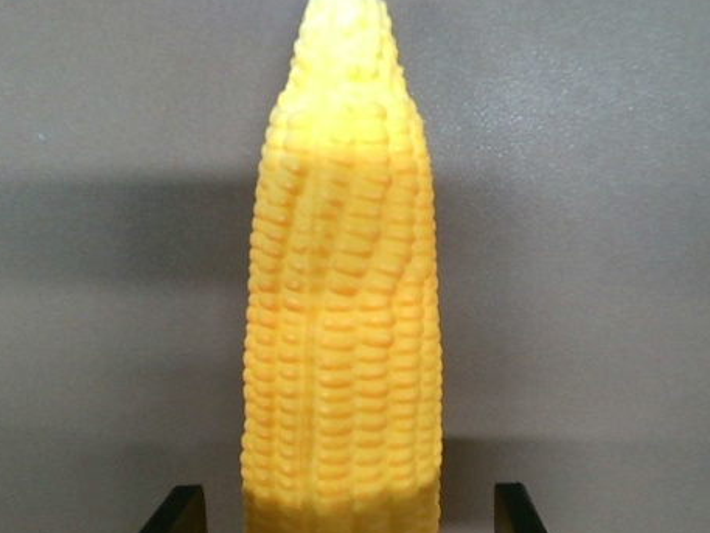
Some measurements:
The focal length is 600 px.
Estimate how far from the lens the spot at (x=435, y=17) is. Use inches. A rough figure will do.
6in.

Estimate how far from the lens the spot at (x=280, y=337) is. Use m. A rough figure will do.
0.13m.

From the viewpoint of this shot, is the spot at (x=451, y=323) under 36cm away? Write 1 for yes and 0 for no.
1

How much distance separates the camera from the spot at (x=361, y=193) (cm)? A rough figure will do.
12cm.

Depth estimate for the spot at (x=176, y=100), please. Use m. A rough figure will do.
0.16m.

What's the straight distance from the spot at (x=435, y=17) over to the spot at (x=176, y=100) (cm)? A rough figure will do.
7cm.

